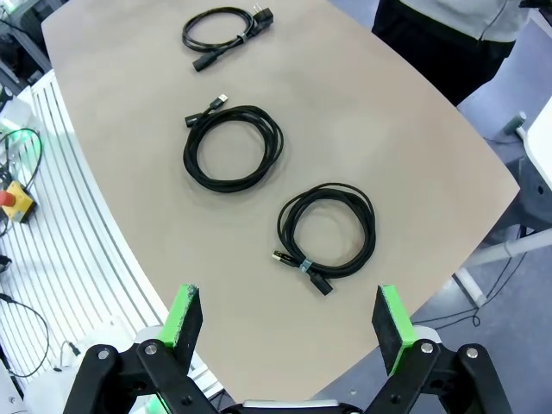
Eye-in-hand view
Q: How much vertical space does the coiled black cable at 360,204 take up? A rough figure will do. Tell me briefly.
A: It's 2 centimeters tall.
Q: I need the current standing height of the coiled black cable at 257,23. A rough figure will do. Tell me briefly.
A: It's 3 centimeters tall.
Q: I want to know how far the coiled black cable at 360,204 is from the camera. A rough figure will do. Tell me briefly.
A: Its depth is about 43 centimeters.
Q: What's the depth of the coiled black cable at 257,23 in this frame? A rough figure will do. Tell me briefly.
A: 53 centimeters from the camera.
